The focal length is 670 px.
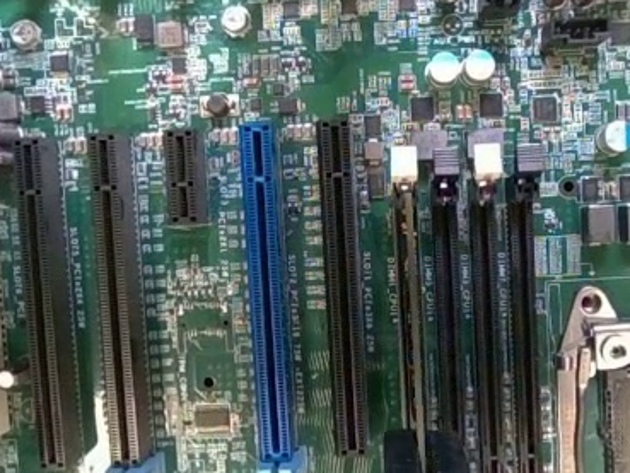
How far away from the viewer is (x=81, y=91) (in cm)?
19.5

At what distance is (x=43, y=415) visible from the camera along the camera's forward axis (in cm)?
18.8

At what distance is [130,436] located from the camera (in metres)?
0.186

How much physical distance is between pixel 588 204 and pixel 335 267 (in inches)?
2.84

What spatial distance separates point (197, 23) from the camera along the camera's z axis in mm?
192

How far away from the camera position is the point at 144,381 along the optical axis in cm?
19.3

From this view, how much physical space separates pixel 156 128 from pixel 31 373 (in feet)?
0.247

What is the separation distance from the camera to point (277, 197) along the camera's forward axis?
0.185 m

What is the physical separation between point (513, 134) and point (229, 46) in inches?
3.25

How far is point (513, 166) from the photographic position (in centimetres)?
18.2

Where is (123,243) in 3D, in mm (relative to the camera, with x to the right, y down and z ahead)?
(-53, 2, 191)

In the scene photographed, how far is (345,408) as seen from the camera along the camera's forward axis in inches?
7.17

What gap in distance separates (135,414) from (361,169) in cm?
9.1

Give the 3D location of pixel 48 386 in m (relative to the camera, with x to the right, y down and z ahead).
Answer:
(-0.073, 0.042, 0.190)
